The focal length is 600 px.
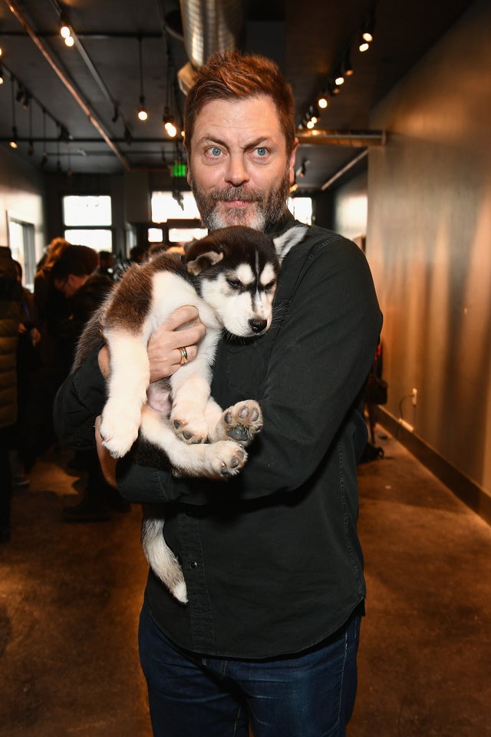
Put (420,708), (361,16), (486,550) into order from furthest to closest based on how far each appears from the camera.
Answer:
(361,16) > (486,550) > (420,708)

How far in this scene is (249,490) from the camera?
1.20m

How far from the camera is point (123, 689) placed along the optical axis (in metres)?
3.06

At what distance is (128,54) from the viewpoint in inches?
307

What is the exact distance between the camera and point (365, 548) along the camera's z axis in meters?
4.45

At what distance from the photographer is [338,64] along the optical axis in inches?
289

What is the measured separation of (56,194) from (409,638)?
15831 millimetres

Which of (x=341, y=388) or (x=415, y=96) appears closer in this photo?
(x=341, y=388)

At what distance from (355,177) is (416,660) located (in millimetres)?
13276

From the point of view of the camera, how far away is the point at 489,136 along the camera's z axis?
15.9ft

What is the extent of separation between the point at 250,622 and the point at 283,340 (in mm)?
645

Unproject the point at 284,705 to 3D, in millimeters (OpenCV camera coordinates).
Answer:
(87, 760, 1353)

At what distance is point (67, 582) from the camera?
4.05 m

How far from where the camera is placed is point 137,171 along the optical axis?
16.1 m

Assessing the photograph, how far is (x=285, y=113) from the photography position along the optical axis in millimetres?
1590

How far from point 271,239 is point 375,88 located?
788 cm

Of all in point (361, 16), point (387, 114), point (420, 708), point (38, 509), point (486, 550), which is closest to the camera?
point (420, 708)

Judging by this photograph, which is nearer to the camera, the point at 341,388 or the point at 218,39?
the point at 341,388

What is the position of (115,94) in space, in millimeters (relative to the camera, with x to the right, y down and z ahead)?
(-2073, -4372, 9570)

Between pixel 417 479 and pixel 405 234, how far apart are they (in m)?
3.13

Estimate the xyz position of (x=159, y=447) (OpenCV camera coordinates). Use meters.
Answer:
(-0.21, 0.19, 1.46)

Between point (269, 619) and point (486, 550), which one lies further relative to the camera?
point (486, 550)

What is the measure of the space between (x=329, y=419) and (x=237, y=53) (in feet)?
3.30
